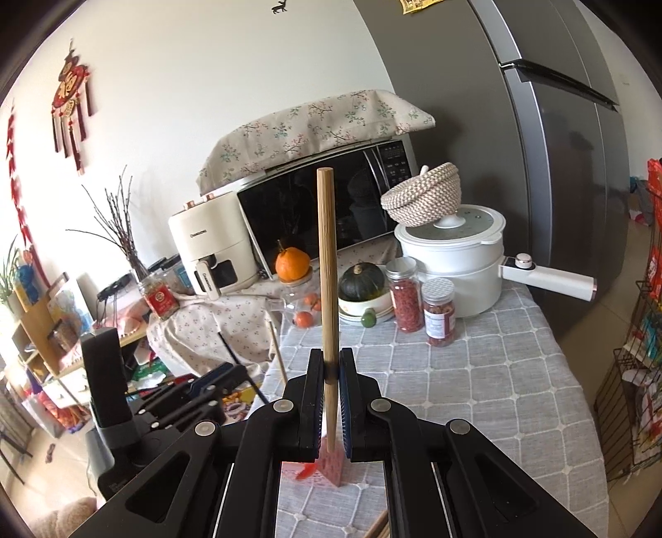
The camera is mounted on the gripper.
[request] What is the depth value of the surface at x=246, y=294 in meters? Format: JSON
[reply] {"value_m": 0.703}
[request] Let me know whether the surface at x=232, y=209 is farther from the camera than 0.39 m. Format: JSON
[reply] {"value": true}
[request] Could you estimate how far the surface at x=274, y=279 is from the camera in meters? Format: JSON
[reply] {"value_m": 0.720}
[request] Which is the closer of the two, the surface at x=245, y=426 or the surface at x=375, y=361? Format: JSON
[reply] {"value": "surface at x=245, y=426"}
